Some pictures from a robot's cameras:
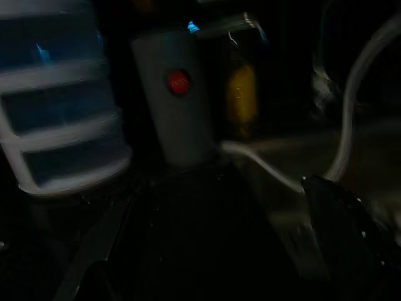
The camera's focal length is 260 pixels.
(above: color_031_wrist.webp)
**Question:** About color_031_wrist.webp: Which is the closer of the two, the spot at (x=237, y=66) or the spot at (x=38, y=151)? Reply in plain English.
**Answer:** The nearer one is the spot at (x=38, y=151).

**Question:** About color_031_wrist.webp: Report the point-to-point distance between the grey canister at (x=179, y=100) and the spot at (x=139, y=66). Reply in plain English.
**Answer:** About 8.9cm.

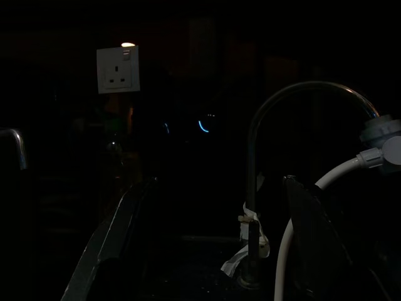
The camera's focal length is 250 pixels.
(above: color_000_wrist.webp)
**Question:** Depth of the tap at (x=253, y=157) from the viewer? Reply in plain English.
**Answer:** Somewhere near 36.7cm.

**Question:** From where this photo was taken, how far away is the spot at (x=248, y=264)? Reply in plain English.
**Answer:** 33.2cm from the camera.

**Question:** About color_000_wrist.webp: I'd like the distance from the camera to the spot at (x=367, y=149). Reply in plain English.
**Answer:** Roughly 27.3cm from the viewpoint.

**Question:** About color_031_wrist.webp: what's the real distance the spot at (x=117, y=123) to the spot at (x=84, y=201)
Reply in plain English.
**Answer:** It's about 16.1cm.

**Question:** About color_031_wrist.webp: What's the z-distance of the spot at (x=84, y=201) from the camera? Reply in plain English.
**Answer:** It's 43.0cm away.

